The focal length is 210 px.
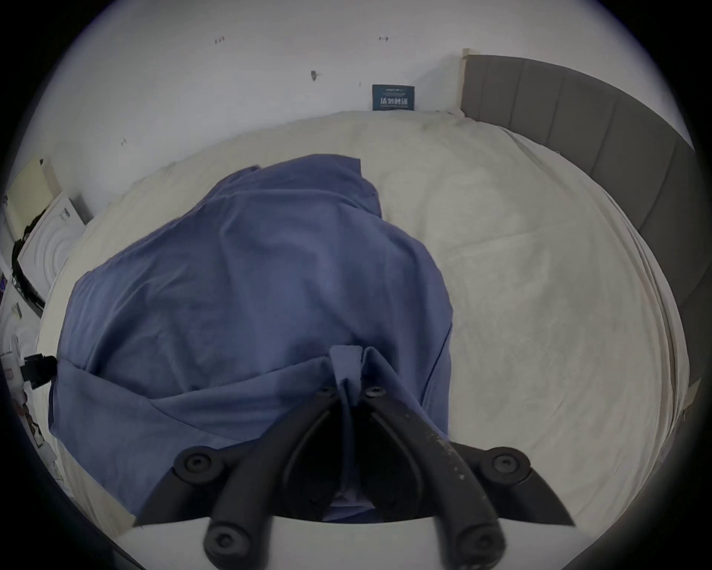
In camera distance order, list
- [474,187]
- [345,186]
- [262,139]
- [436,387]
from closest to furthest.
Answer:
[436,387] < [345,186] < [474,187] < [262,139]

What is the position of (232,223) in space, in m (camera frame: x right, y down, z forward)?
(-0.101, -0.051, 0.148)

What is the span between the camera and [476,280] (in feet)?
0.432

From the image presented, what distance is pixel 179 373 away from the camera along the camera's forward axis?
10.2cm

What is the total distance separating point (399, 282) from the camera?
4.65 inches

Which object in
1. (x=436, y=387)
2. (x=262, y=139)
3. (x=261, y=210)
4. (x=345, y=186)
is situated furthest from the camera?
(x=262, y=139)

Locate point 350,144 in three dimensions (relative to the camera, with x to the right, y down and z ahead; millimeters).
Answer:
(-10, -233, 297)

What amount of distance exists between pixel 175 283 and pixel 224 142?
2.394ft

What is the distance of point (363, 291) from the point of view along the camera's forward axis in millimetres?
123

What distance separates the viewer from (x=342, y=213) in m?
0.144

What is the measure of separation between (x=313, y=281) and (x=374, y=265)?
0.128ft

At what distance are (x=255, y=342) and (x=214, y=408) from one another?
50 mm

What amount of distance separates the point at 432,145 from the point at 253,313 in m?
0.353

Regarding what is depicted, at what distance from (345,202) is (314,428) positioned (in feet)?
0.479

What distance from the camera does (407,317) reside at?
11.2 cm

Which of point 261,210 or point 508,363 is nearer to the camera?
point 508,363

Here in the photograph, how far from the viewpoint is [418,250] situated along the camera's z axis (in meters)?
0.119

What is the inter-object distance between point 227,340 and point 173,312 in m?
0.060

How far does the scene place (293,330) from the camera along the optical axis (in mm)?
120

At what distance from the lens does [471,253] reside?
0.144 metres

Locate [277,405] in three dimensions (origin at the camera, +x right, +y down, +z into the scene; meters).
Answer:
(-0.044, 0.066, 0.100)

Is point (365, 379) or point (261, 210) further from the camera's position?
point (261, 210)

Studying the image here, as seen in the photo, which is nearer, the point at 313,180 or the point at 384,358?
the point at 384,358
